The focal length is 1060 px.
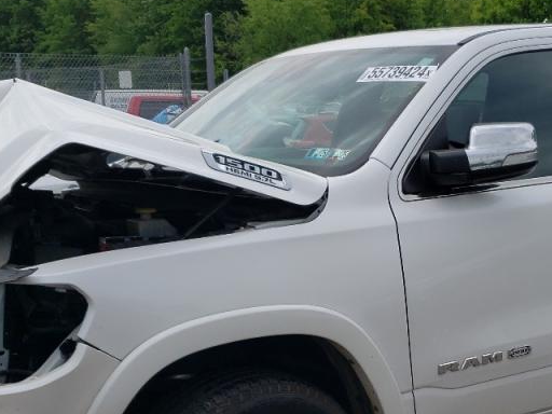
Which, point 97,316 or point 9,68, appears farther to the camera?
point 9,68

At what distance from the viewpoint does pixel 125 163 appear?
3202 mm

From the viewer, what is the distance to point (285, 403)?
326 cm

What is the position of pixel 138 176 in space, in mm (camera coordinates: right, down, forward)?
(-399, -86, 3215)

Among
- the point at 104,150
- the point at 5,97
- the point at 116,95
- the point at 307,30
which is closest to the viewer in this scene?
the point at 104,150

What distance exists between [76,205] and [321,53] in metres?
1.49

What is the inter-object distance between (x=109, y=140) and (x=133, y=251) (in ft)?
1.10

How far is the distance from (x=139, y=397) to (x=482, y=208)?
133cm

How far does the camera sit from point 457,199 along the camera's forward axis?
3650mm

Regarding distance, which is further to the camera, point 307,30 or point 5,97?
point 307,30

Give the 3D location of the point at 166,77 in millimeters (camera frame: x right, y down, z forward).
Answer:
(-1793, -2147, 18382)

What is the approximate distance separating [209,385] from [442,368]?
0.83 m

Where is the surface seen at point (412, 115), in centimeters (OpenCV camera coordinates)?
(47, -32, 369)

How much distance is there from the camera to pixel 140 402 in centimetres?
335

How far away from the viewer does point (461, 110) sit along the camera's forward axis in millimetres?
3819

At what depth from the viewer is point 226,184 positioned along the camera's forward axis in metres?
3.19

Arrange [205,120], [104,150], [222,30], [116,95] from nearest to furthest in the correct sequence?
[104,150]
[205,120]
[116,95]
[222,30]

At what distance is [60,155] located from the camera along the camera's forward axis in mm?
3072

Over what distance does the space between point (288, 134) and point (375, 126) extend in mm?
417

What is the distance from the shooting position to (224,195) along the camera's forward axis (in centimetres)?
332

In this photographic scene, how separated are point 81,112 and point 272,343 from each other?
0.92 metres

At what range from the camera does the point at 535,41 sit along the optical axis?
408 centimetres
